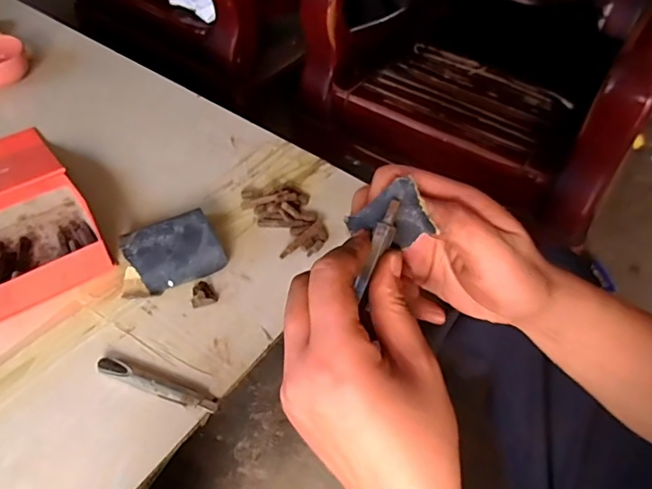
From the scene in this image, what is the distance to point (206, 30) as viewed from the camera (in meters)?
1.266

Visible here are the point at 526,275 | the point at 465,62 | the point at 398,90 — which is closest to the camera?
the point at 526,275

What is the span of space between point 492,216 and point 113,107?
72.9 centimetres

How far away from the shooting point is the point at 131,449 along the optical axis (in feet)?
1.665

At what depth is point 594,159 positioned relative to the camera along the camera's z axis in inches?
37.09

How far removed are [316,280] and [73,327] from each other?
45.7cm

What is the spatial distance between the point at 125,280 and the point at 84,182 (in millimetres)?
184

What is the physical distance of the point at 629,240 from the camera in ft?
4.240

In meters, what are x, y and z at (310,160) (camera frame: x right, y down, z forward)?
(-0.024, -0.127, 0.780)

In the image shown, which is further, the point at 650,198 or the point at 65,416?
the point at 650,198

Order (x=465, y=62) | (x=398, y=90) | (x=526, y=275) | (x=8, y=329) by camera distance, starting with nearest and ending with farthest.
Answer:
(x=526, y=275) → (x=8, y=329) → (x=398, y=90) → (x=465, y=62)

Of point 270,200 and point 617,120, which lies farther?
point 617,120

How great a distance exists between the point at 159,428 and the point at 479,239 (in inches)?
15.90

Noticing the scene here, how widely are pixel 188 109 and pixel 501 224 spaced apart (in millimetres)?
686

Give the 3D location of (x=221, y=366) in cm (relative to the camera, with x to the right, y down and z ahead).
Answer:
(-11.6, 13.5, 56.7)

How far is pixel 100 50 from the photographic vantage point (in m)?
0.927

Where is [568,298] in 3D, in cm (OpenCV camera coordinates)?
(13.8, 3.1, 30.4)

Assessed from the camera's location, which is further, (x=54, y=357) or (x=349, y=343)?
(x=54, y=357)

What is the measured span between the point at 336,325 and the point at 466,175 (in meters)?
0.962

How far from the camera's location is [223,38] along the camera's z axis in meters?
1.247

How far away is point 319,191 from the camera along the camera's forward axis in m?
0.743

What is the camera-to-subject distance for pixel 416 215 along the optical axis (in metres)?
0.262

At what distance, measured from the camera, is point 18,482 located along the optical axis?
18.87 inches
